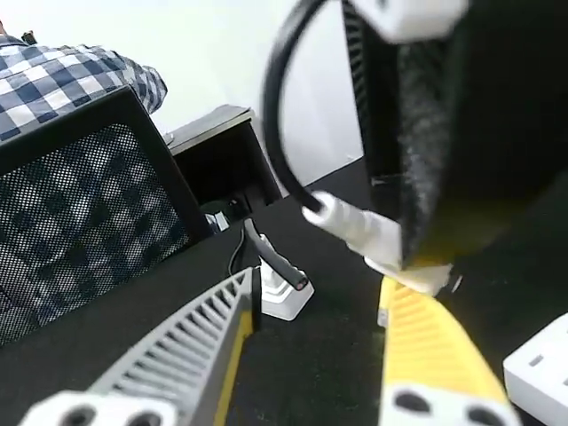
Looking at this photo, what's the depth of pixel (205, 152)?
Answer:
around 149.4 centimeters
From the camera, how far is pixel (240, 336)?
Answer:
around 10.8 centimeters
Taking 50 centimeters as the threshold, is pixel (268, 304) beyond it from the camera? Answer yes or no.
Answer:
no
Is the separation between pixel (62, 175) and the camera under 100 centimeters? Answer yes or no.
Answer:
yes
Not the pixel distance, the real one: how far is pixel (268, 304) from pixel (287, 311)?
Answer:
around 1.4 centimeters
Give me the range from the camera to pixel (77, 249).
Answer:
around 56.4 centimeters
